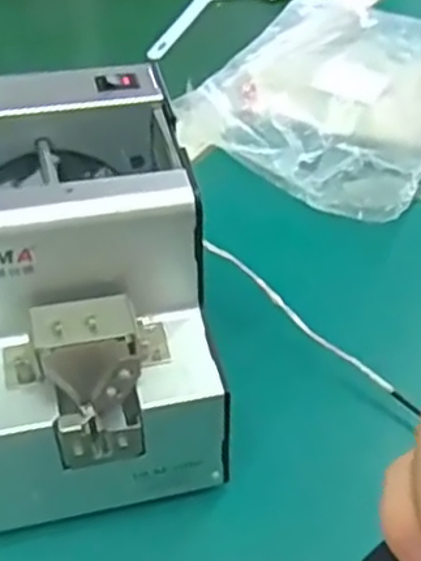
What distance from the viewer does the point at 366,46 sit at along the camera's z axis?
2.270ft

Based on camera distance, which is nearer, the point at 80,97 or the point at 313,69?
the point at 80,97

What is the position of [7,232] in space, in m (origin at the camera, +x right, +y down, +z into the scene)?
(-0.084, -0.019, 0.342)

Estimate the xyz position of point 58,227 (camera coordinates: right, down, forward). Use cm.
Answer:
(-6.4, -2.2, 34.7)

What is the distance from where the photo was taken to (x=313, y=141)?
2.015ft

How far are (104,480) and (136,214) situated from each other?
0.127m

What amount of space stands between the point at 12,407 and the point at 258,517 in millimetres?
143

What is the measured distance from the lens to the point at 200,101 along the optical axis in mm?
630

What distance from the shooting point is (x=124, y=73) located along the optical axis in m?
0.421

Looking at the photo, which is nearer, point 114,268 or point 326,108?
point 114,268

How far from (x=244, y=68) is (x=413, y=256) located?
21.4cm

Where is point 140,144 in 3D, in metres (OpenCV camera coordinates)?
(-0.036, -0.070, 0.427)

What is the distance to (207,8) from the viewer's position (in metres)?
0.820

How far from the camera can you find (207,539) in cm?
40.1

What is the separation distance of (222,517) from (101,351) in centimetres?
12.1

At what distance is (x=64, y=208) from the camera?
0.346 m

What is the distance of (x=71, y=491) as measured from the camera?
37.4 cm

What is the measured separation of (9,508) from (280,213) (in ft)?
1.146

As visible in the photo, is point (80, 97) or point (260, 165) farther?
point (260, 165)

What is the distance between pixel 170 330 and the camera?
38.0 cm

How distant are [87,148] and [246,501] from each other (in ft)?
0.658

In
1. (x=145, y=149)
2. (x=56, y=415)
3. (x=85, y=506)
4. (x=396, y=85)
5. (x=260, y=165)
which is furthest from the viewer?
(x=396, y=85)

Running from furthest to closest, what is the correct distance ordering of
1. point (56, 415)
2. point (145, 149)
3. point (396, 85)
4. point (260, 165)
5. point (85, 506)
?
point (396, 85), point (260, 165), point (145, 149), point (85, 506), point (56, 415)
